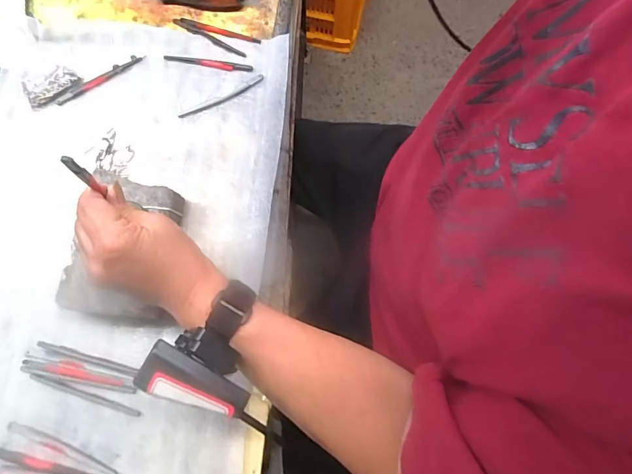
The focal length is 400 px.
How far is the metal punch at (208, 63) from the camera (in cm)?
45.9
